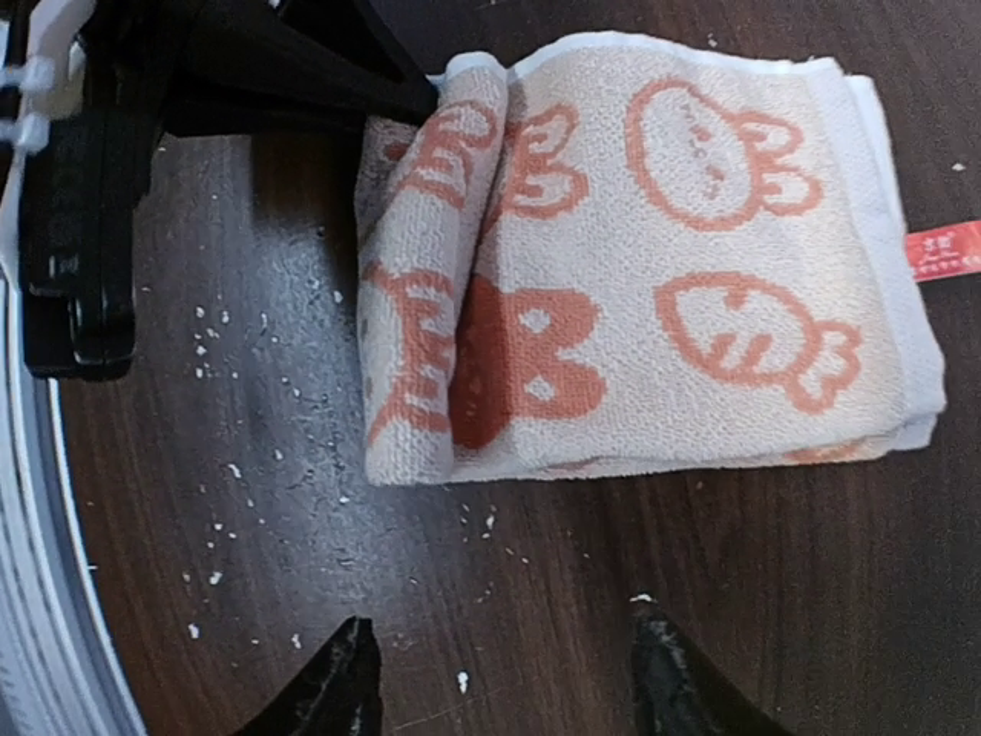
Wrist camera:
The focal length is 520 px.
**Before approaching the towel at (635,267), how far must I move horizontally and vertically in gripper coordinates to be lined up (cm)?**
It's 3.5 centimeters to the right and 5.6 centimeters up in the gripper's frame.

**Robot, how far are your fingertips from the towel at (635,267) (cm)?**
The towel at (635,267) is 9.9 centimeters away.

